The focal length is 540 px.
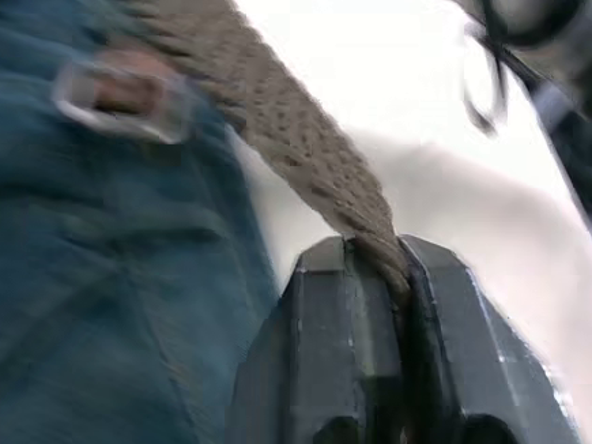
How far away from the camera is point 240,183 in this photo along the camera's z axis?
0.273 metres

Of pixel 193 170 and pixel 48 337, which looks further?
pixel 193 170

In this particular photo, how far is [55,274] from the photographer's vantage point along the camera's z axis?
19.8cm

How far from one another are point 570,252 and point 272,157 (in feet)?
1.311

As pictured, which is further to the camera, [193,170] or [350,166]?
[193,170]

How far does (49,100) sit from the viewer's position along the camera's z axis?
24.1 centimetres

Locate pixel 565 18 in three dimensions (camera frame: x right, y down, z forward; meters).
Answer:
(0.138, -0.105, 0.271)

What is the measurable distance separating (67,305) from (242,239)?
8.3 cm

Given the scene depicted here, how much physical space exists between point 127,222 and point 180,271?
2.9 cm

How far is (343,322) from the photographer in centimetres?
6.2

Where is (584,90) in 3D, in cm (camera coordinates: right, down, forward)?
(16.9, -7.7, 30.7)

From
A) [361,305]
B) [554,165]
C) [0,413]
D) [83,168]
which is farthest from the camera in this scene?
[554,165]

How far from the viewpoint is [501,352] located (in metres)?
0.060

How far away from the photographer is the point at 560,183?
482 mm

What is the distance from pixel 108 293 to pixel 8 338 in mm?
37

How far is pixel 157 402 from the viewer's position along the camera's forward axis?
188mm

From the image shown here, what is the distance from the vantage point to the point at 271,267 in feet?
0.815

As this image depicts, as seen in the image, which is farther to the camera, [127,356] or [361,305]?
[127,356]

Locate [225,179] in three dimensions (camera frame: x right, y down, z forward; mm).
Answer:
(-34, -21, 268)

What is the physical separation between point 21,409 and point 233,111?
0.457 feet

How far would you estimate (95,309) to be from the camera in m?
0.199

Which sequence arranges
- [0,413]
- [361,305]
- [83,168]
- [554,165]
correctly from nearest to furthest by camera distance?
[361,305], [0,413], [83,168], [554,165]
